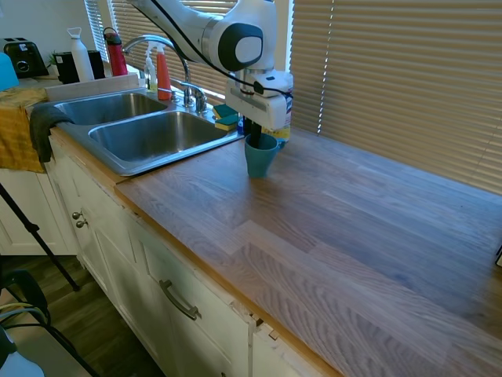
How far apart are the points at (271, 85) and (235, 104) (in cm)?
15.1
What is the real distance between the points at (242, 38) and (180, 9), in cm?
13.7
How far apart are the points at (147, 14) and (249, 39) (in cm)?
18.2
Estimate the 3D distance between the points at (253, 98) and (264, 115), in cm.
5.2
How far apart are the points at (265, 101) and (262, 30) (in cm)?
13.5
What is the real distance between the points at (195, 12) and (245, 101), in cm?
21.2
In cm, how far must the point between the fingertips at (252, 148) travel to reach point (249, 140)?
3.1
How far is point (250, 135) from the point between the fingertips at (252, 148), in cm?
4.6
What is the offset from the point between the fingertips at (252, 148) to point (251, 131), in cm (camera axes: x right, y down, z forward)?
-0.2, -3.7, -4.5
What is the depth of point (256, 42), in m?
0.576
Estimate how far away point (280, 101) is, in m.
0.656
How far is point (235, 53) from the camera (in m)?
0.557
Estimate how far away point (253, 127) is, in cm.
74.9
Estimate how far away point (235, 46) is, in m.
0.551
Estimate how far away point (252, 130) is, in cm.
75.7
